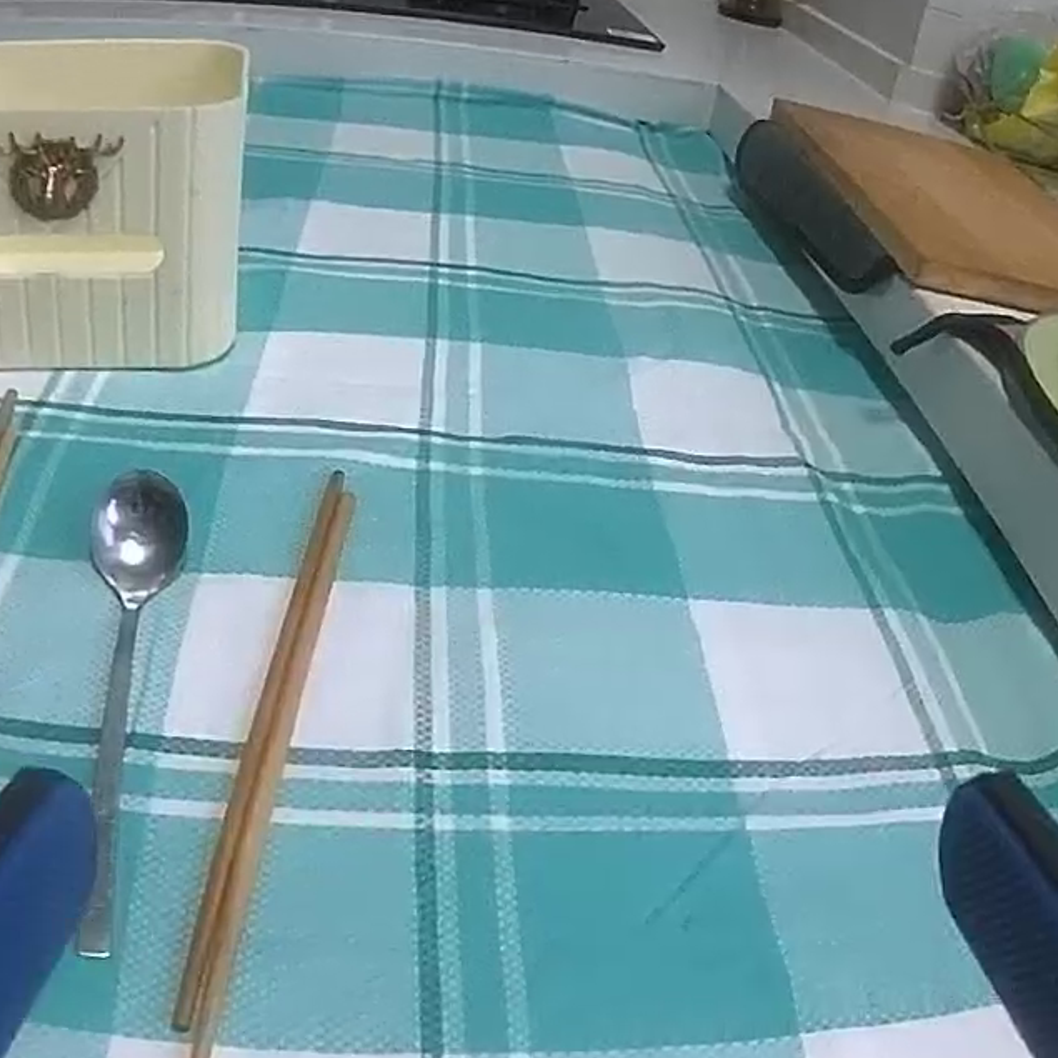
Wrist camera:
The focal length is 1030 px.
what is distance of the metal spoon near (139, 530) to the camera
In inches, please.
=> 13.0
